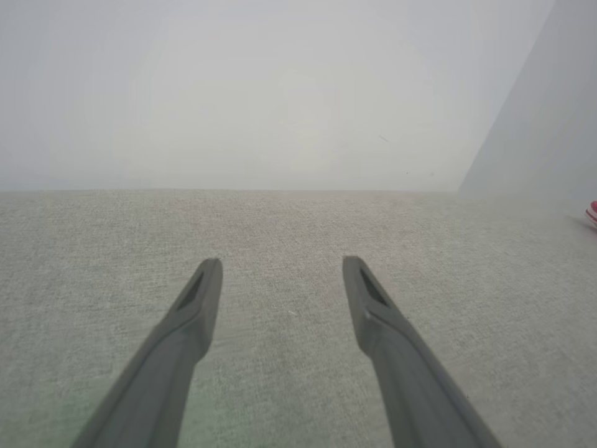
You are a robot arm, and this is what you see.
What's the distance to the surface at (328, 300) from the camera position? 208 mm.
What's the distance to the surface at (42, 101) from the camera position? 340 mm.
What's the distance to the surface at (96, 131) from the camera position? 381 mm.
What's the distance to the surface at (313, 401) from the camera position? 158 mm.
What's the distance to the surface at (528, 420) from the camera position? 152 mm.
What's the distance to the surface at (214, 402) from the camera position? 150 mm.
